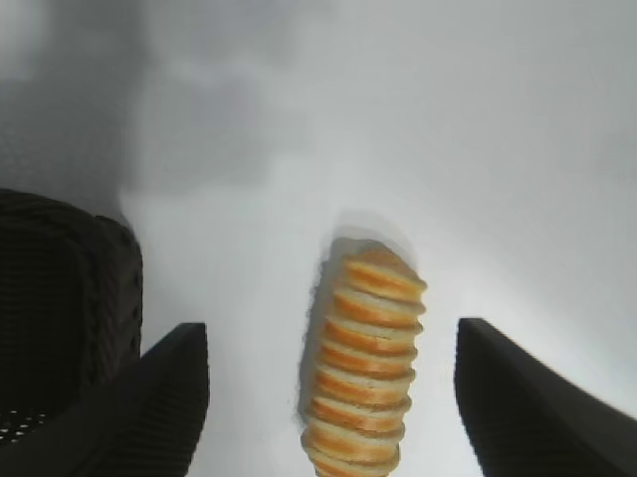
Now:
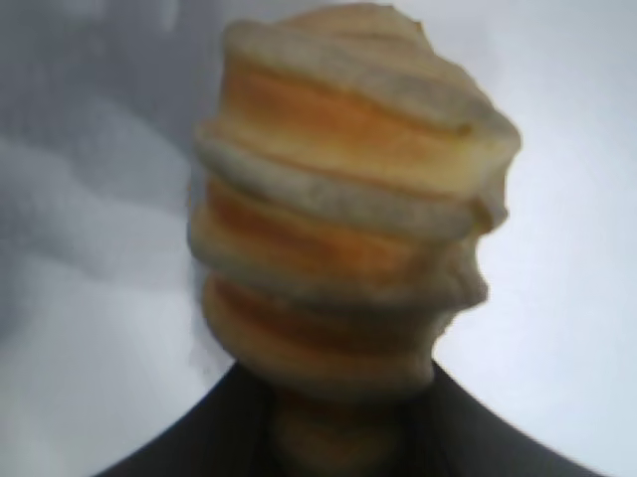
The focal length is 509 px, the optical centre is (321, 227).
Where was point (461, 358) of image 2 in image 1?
[426, 427]
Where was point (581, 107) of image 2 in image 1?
[501, 259]
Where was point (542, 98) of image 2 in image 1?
[476, 252]
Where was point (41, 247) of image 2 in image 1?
[144, 329]
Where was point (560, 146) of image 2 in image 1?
[489, 282]
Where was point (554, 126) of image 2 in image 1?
[485, 270]
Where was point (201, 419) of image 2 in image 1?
on the gripper
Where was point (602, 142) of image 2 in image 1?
[516, 281]
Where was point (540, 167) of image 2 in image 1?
[477, 295]
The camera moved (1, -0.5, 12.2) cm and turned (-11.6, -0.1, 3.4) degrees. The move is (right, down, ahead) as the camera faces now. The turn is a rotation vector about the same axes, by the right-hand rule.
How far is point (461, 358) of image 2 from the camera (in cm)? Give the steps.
In image 1: (426, 427)
Lens distortion: small
Corrected for the turn = (426, 427) rotated by (11.6, 0.1, -3.4) degrees = (429, 309)
Disparity in y = 309 - 358 = -49 px
Pixels from centre = 309 - 227 = 82 px
Depth = (focal length * move down - pixels from centre * move ahead) / disparity = (509 * (-0.5) - 82 * 12.2) / (-49) = (-254.5 - 1000.4) / (-49) = -1254.9 / (-49) = 25.6 cm
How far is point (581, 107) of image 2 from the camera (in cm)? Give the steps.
In image 1: (501, 259)
Lens distortion: small
Corrected for the turn = (501, 259) rotated by (11.6, 0.1, -3.4) degrees = (502, 145)
Disparity in x = 502 - 581 = -79 px
Pixels from centre = 502 - 321 = 181 px
Depth = (focal length * move right - pixels from centre * move ahead) / disparity = (509 * 1 - 181 * 12.2) / (-79) = (509 - 2208.2) / (-79) = -1699.2 / (-79) = 21.5 cm
